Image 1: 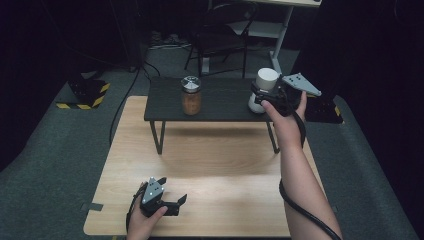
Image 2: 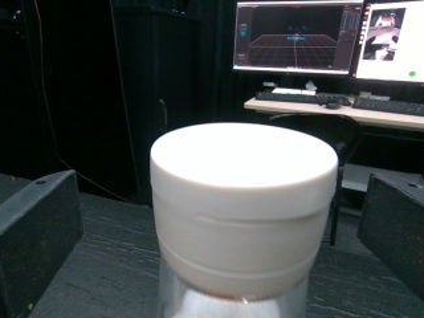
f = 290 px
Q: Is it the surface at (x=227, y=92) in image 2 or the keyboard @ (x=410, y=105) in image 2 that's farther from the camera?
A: The surface at (x=227, y=92) in image 2
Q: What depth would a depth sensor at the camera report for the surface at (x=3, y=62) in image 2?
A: 112 centimetres
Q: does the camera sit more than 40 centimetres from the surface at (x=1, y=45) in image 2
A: Yes
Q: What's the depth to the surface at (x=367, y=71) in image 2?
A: 169 centimetres
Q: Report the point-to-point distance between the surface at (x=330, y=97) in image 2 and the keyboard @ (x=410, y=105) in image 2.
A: 38 centimetres
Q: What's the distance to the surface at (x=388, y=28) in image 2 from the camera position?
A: 160 centimetres
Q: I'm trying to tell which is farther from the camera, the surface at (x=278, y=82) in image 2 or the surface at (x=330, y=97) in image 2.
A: The surface at (x=278, y=82) in image 2
